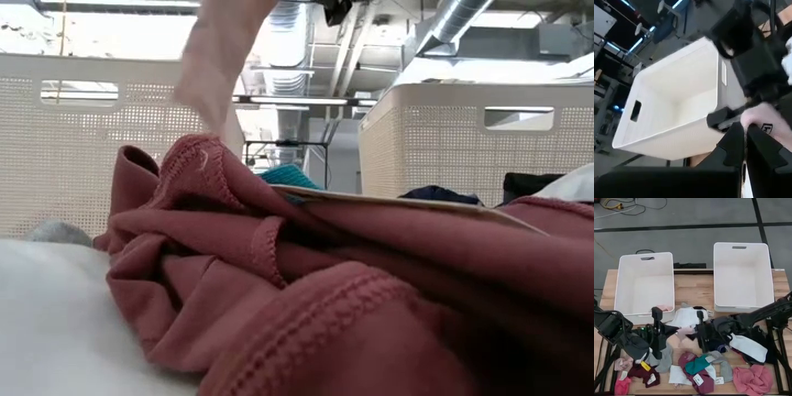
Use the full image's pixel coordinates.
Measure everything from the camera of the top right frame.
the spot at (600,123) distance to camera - 11 ft
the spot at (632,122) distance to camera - 2 ft
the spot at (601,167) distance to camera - 12 ft
